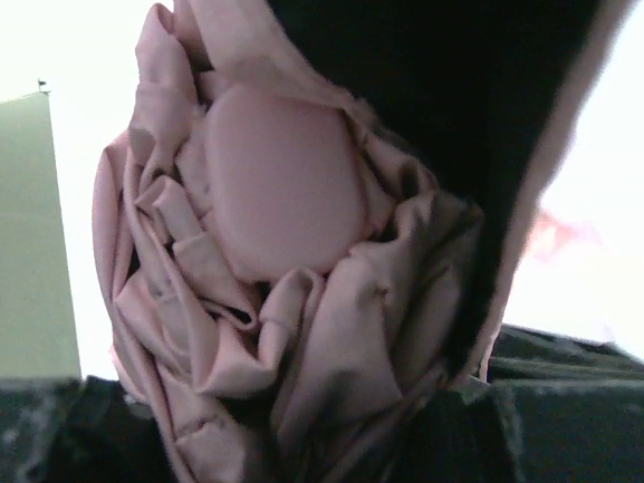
[request] Range to the spot at (36, 476) (centimetres)? Just the number.
[reply] 3.5
[request] Quick one: depth of the spot at (88, 128) (centimetres)? Just the number.
[reply] 87.3
[request] Tell me if the spot at (152, 108) is beyond 6 centimetres from the camera. True or false?
[reply] true
[request] The spot at (306, 119) and the spot at (152, 108): distance (centimetres)? Just the number.
[reply] 2.7
[request] Checking: how far is the spot at (201, 408) from my camera right now (centimetres)? Just the number.
[reply] 7.2
[request] Depth of the spot at (306, 119) from the viewer (centimetres)? Just the number.
[reply] 8.5
[request] i need the depth for the spot at (181, 356)
Report lengths in centimetres. Just the number.
[reply] 7.8
